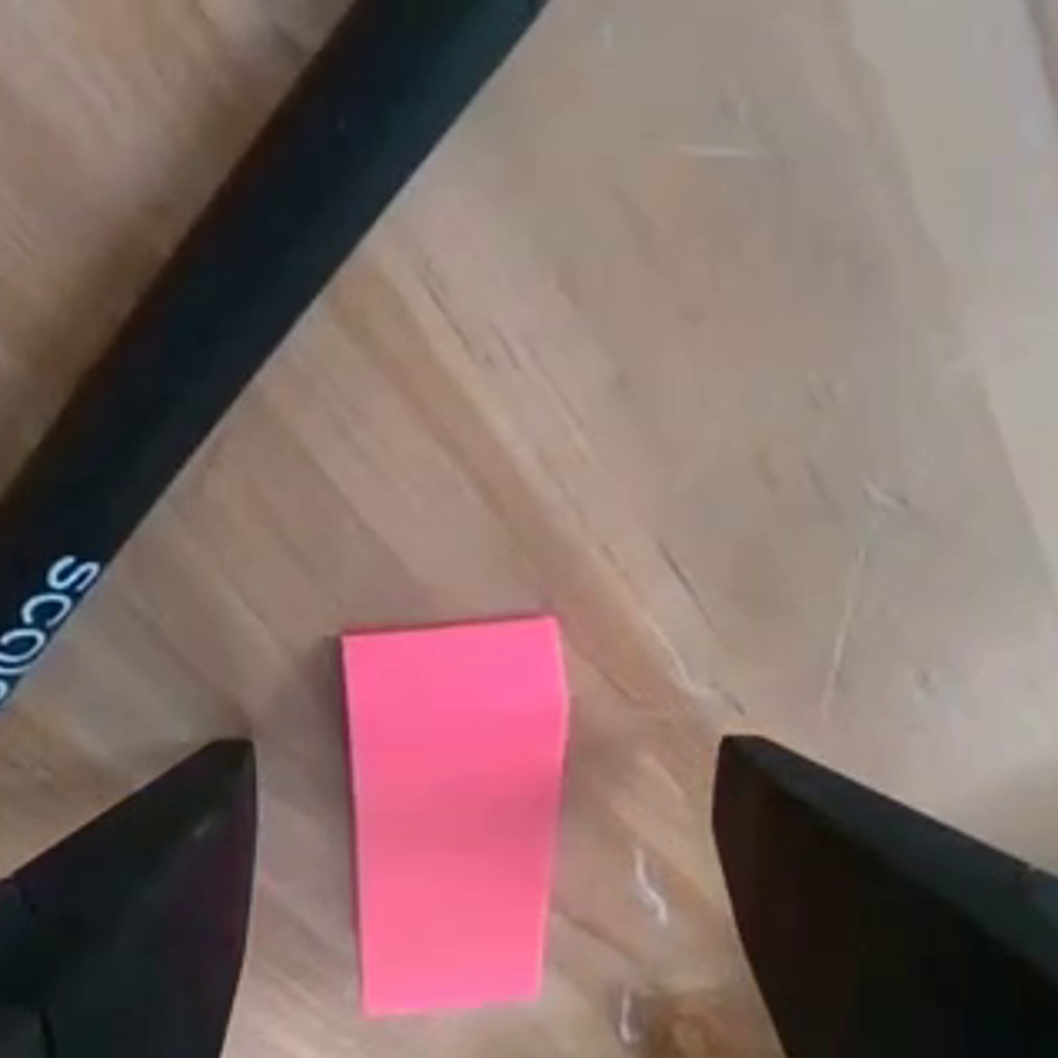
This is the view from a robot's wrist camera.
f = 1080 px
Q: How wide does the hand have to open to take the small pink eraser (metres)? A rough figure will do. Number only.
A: 0.02
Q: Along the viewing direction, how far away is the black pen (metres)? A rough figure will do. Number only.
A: 0.08
